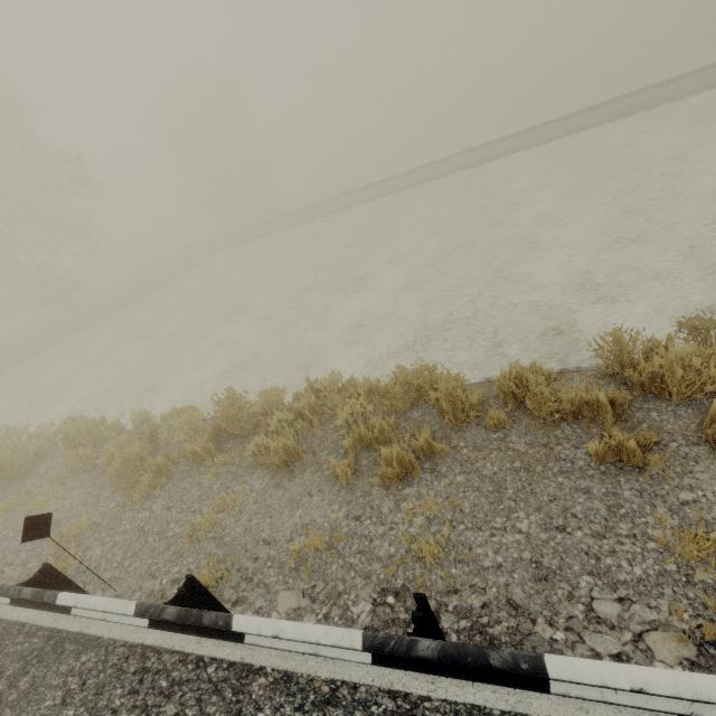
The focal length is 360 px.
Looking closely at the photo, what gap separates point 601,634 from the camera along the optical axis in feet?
8.25

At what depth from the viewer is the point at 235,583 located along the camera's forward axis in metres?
3.80

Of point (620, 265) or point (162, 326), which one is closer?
point (620, 265)

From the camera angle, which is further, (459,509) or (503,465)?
(503,465)

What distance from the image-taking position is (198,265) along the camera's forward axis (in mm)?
31312

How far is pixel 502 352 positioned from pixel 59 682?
7059 mm

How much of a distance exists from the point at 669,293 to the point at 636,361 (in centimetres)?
346

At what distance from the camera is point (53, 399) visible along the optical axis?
13258 mm

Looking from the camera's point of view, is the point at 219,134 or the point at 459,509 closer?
the point at 459,509

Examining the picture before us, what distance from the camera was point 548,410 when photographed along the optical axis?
160 inches

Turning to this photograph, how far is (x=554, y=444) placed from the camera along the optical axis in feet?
13.0

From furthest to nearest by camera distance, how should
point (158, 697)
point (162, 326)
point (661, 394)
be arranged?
1. point (162, 326)
2. point (661, 394)
3. point (158, 697)

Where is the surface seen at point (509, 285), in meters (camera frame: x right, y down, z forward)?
(3.76, -1.79, 8.89)

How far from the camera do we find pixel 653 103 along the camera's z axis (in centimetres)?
2216

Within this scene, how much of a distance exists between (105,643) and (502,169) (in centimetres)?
2905

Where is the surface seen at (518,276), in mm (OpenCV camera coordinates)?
(4106, -2074, 9156)

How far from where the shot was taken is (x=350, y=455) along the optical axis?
448cm

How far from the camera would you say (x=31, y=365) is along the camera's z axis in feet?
62.3

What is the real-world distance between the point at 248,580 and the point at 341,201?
31.5 metres

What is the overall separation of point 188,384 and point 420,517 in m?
8.81

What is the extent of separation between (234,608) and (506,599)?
2582mm

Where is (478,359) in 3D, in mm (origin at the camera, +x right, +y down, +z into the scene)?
(2233, 31, 6648)

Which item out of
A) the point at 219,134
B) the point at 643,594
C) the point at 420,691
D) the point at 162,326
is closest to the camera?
the point at 420,691
